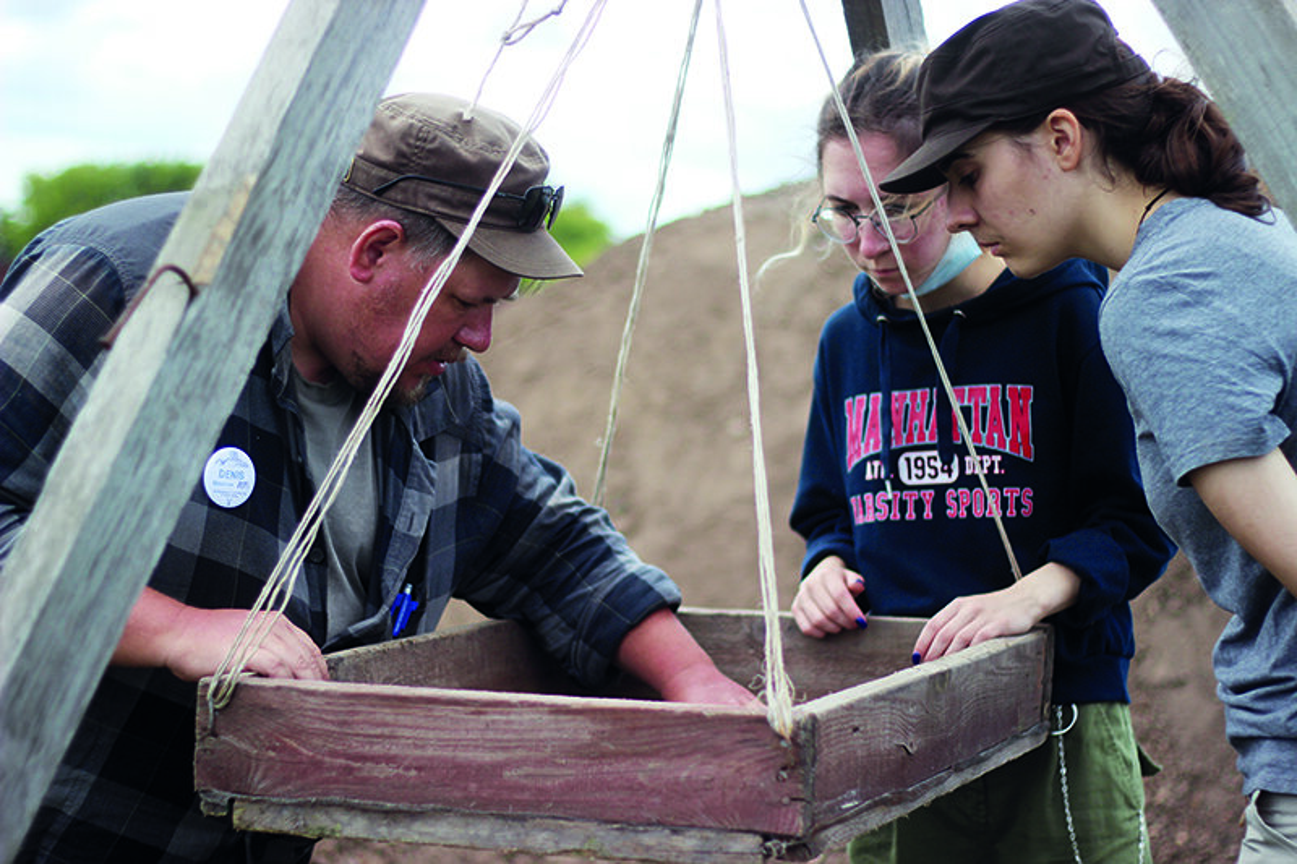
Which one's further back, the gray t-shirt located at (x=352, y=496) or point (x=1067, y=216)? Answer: gray t-shirt located at (x=352, y=496)
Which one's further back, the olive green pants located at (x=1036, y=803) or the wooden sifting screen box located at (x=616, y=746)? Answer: olive green pants
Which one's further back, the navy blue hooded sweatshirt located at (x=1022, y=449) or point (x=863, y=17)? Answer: point (x=863, y=17)
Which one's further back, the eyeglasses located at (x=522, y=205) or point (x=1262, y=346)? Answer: eyeglasses located at (x=522, y=205)
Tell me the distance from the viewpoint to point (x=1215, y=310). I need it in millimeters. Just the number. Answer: 1385
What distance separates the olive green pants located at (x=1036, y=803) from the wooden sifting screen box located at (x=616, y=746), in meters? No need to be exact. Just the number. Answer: 0.54
